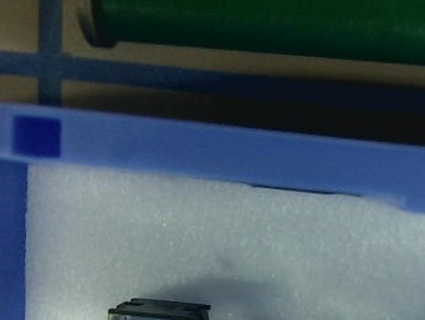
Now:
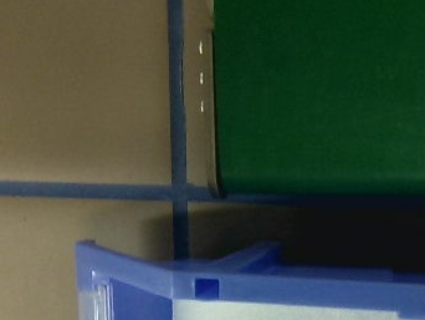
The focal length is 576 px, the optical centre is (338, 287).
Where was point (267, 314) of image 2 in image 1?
[175, 243]
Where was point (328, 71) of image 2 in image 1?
out of view
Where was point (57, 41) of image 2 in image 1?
out of view
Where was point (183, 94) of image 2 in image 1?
out of view
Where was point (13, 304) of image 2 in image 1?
out of view
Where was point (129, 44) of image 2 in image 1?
out of view
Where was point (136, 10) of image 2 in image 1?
out of view
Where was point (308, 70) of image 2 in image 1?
out of view
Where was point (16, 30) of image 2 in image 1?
out of view
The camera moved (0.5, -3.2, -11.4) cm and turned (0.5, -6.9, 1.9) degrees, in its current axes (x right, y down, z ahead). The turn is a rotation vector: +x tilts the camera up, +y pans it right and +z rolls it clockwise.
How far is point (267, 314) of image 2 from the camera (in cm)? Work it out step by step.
Same point in image 1: (175, 243)
Lens distortion: small
Corrected for the turn = (175, 243) rotated by (-0.5, 6.9, -1.9) degrees = (247, 253)
Disparity in y = 253 − 314 = -61 px
Pixels from centre = 253 − 287 = -34 px
Depth = (focal length × move down − pixels from centre × move ahead) / disparity = (576 × (-3.2) − (-34) × (-11.4)) / (-61) = (-1843.2 − 387.6) / (-61) = -2230.8 / (-61) = 36.6 cm
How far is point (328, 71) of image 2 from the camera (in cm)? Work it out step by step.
Same point in image 1: out of view, so can't triangulate
Depth by eye ≈ 29.4 cm
